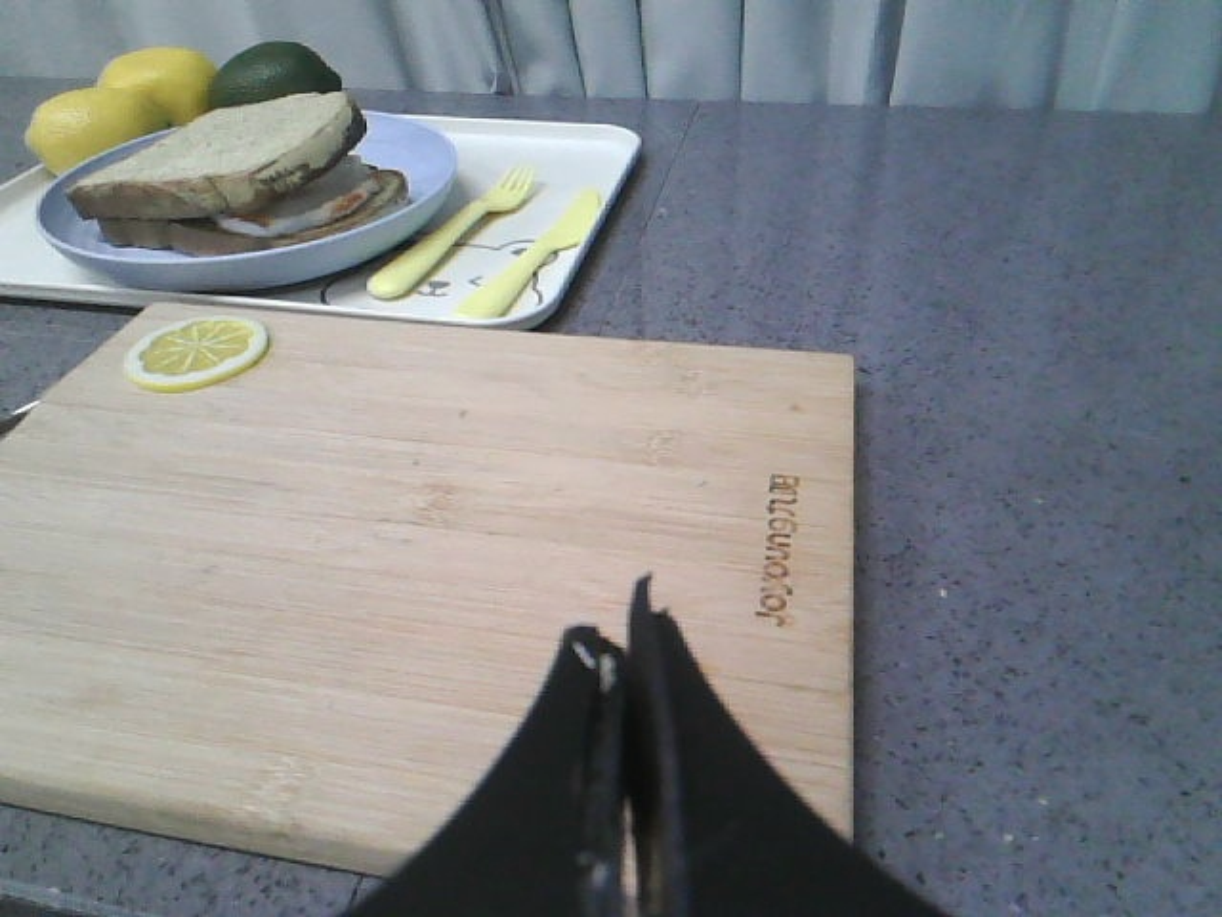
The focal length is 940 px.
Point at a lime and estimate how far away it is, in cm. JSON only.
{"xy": [264, 71], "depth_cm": 61.3}
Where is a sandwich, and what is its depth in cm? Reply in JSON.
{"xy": [256, 176], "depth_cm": 45.5}
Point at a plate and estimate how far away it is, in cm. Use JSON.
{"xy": [396, 142], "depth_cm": 61.4}
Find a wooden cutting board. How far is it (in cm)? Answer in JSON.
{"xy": [294, 583], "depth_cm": 30.2}
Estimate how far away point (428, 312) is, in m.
0.464
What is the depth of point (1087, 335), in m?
0.434
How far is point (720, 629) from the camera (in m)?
0.279
